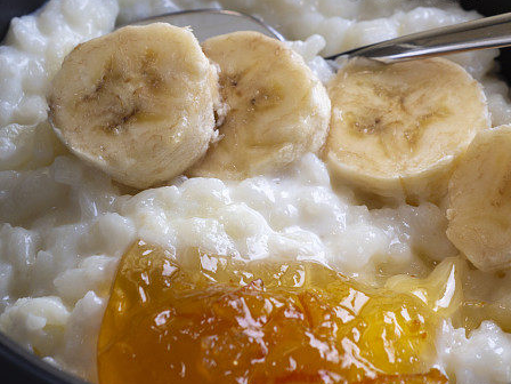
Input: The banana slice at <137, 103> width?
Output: 3.0 cm
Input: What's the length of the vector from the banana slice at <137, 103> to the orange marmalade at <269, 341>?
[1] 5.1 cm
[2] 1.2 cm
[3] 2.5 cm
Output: [1]
